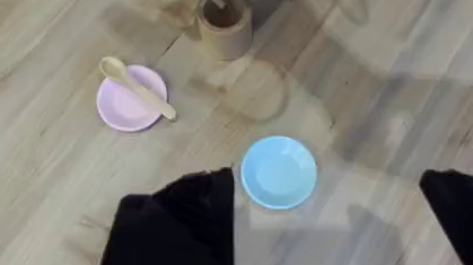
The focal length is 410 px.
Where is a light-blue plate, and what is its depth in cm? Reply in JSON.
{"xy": [279, 170], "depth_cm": 43.7}
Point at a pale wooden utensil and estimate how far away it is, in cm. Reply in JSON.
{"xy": [139, 86], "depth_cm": 45.9}
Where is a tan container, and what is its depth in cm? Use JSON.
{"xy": [226, 23], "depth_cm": 47.2}
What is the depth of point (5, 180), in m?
0.452
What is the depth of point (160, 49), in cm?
48.9
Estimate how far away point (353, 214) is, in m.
0.426
